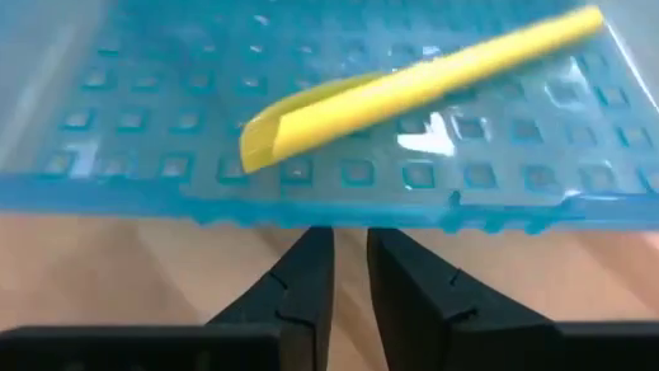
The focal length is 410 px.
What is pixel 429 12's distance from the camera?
0.15 metres

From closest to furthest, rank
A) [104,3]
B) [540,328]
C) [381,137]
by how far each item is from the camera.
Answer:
[540,328]
[381,137]
[104,3]

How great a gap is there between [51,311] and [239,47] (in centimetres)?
10.4

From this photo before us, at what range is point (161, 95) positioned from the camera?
127 mm

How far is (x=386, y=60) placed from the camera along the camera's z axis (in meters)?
0.14

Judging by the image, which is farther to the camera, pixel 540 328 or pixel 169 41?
pixel 169 41

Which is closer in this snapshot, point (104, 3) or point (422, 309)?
point (422, 309)

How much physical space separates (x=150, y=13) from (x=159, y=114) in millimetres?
48

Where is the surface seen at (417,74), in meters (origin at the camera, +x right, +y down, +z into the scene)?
(0.026, -0.033, 0.121)

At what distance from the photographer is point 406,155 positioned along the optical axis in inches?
4.72

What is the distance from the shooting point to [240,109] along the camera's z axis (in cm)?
12.5

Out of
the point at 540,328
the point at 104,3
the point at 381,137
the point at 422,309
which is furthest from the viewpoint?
the point at 104,3

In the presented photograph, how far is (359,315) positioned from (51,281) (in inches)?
3.91

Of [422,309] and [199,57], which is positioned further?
[199,57]

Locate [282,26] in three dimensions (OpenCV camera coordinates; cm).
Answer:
(-1.7, -5.6, 14.4)

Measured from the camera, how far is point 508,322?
60 millimetres

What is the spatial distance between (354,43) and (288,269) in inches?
3.67

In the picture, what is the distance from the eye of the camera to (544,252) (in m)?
0.14

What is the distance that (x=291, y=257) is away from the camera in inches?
3.21

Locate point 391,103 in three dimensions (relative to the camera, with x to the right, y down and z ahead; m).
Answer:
(0.018, -0.024, 0.118)

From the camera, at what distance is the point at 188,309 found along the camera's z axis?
13.1cm

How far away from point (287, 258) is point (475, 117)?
80mm

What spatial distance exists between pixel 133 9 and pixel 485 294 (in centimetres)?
14.9
